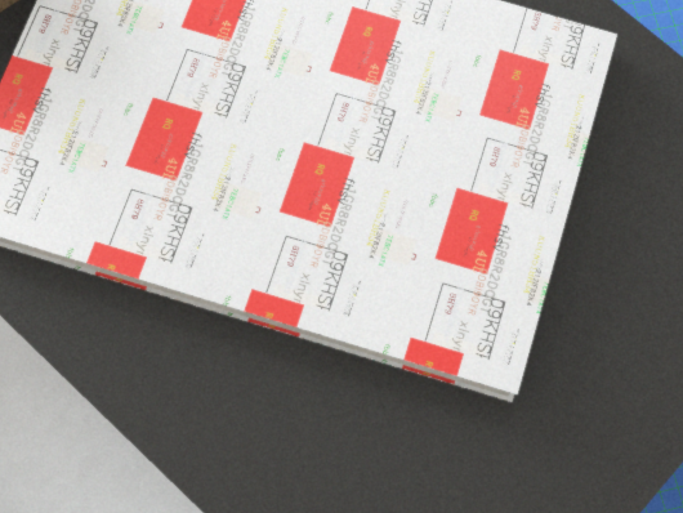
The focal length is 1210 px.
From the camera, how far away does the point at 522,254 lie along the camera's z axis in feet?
1.530

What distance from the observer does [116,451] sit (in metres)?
0.620

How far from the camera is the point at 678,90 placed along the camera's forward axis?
50.4cm

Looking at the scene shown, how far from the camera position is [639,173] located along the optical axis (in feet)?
1.620

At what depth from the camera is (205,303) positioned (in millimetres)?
477

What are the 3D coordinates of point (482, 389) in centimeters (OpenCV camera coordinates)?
(5.5, 5.2, 46.7)

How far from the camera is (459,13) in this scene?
1.631ft

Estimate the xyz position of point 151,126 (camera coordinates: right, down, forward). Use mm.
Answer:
(-75, -51, 484)

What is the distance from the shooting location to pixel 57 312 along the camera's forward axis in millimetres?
480

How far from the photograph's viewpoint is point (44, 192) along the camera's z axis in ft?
1.563

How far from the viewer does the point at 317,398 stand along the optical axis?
1.535ft
